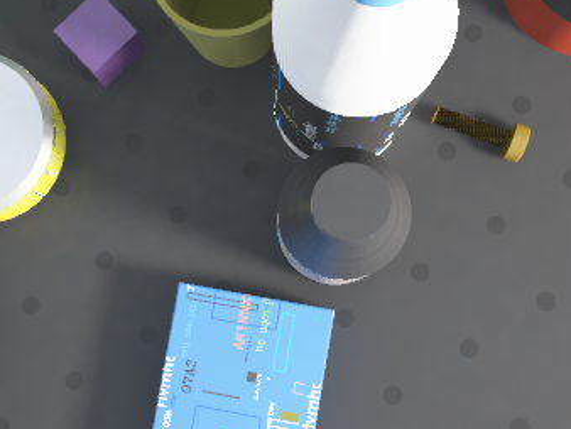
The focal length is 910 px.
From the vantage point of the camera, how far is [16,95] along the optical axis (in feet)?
1.454

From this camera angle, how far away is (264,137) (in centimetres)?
47.7

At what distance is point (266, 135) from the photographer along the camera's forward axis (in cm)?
47.8

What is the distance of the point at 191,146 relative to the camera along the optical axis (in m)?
0.477

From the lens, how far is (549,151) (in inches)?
18.81

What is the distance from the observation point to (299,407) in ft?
1.428
